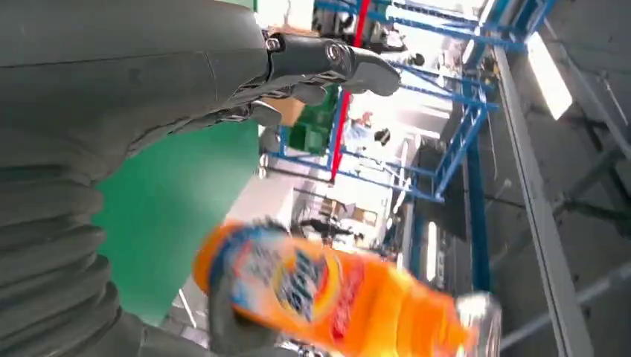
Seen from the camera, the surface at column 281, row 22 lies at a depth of 84.4 cm.
